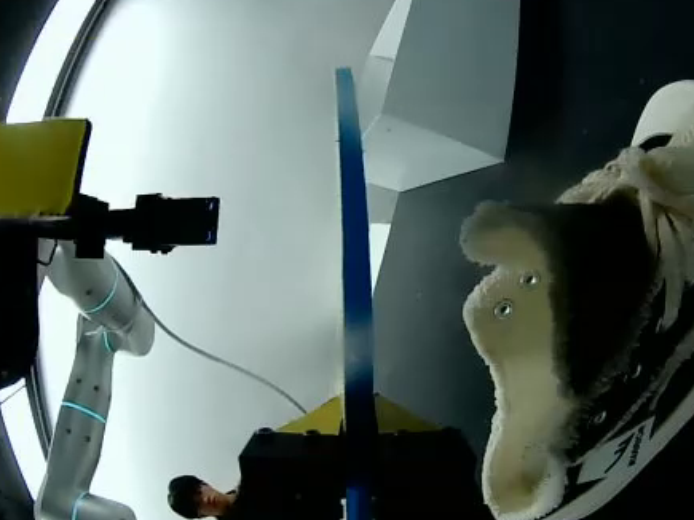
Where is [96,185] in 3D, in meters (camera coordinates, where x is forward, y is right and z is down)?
(1.395, -1.333, -0.414)

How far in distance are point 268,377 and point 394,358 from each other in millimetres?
1300

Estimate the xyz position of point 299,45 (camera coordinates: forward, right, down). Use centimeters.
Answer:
(140.9, -24.5, -106.2)

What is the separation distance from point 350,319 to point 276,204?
1.503 meters

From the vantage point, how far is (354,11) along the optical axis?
1.397 metres

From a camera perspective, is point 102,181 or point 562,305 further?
point 102,181

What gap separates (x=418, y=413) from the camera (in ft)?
1.240

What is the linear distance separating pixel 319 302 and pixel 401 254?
105.7 cm

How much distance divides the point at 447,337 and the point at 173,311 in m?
1.542

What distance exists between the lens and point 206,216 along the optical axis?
13.7 cm

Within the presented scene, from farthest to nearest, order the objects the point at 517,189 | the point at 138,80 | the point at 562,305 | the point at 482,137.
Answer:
the point at 138,80 → the point at 482,137 → the point at 517,189 → the point at 562,305

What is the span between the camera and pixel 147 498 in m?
1.363

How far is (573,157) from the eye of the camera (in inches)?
8.43

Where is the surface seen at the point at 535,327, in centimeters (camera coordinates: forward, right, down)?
(13.5, 8.6, 3.0)

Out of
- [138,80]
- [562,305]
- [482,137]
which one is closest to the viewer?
[562,305]

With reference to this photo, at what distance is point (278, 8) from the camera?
4.458 feet

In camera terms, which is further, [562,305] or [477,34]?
[477,34]

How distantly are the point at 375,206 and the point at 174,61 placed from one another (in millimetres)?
1314

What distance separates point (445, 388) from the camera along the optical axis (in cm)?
33.3

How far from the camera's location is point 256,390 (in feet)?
5.197

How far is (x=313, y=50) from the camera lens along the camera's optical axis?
4.658ft

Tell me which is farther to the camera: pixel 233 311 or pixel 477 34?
pixel 233 311

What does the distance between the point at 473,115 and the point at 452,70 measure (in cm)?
5.3
